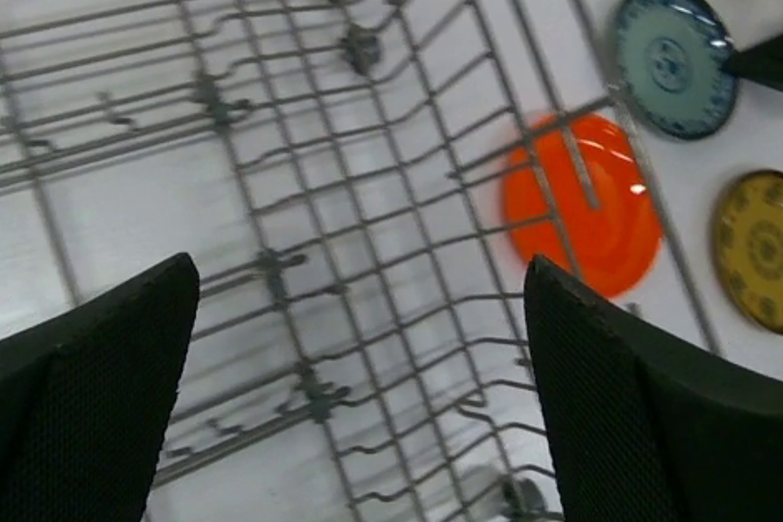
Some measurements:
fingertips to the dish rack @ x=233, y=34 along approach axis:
283 millimeters
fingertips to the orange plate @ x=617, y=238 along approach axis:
225 millimeters
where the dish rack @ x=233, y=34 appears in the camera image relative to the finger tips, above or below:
above
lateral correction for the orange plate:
right 195 millimeters
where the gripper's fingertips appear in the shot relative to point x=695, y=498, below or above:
above
